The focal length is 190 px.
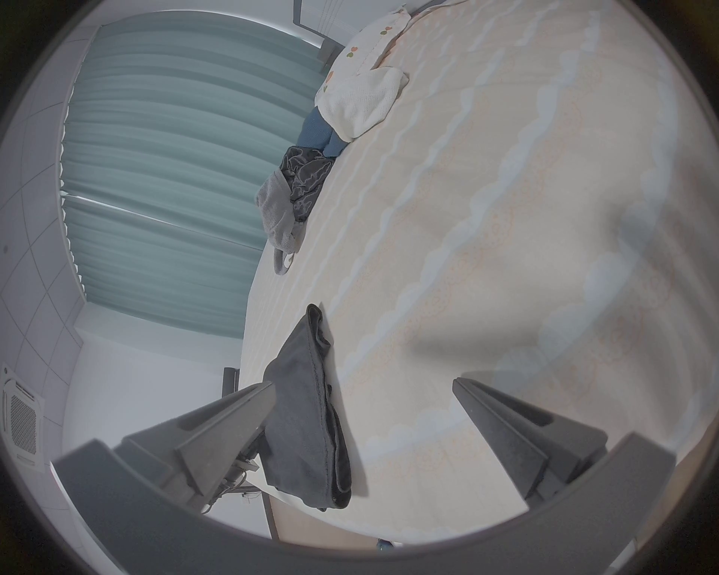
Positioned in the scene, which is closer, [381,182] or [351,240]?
[381,182]

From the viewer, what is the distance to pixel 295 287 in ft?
1.23

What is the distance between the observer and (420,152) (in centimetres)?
15.4

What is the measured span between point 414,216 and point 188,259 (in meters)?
2.21

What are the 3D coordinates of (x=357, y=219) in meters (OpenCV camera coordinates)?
(-0.002, -0.082, 0.226)

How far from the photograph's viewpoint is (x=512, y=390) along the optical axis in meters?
0.07

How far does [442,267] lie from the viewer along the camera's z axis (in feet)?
0.38

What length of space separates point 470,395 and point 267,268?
2.979 feet

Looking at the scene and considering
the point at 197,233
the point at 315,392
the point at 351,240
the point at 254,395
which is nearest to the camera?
the point at 254,395

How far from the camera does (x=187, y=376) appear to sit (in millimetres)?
2029

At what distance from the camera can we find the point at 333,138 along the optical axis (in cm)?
32.0

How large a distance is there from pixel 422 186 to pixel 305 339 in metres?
0.20

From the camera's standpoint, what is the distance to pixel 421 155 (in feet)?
0.50

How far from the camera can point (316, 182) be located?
0.40 metres

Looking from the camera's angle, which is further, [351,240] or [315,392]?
[351,240]

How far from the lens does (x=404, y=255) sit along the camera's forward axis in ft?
0.48

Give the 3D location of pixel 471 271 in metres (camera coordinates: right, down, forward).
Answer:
(0.062, -0.009, 0.099)

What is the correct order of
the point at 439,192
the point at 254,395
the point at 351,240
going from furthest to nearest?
the point at 351,240 > the point at 439,192 > the point at 254,395

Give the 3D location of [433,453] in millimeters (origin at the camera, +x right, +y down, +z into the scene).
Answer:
(43, 95, 86)

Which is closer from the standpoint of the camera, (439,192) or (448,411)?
(448,411)

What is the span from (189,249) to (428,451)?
2.19m

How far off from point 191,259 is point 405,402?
221.8 centimetres

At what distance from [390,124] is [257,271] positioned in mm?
1439
